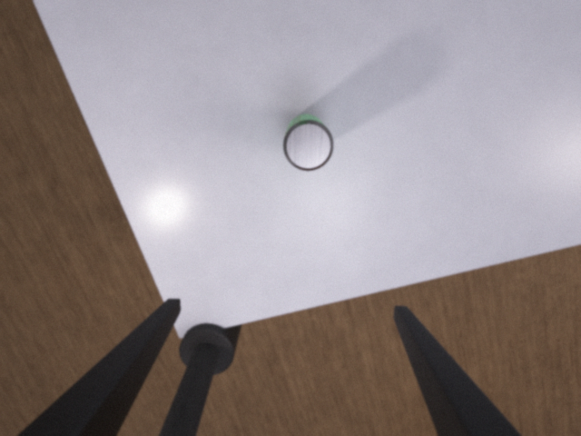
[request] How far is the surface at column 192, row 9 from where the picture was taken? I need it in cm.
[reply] The depth is 47.0 centimeters.
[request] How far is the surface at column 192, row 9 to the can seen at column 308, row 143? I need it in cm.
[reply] Somewhere around 24.7 centimeters.
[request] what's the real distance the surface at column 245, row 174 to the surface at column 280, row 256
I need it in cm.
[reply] About 13.6 centimeters, straight-line.
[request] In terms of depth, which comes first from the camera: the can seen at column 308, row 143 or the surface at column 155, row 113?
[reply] The can seen at column 308, row 143 is closer to the camera.
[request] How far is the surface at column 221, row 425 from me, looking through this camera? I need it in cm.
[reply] The depth is 163.0 centimeters.
